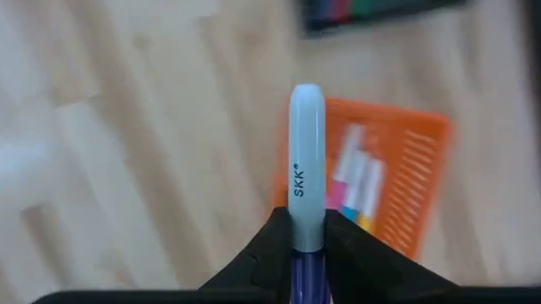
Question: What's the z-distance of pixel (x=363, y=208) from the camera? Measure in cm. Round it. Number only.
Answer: 28

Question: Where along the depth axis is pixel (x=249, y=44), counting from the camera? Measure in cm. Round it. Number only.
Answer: 27

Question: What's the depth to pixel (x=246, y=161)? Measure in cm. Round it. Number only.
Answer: 29

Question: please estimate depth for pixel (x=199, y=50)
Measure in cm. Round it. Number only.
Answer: 28

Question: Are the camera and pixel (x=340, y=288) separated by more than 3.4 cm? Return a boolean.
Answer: True

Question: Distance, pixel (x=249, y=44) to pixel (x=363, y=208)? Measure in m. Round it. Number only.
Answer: 0.17

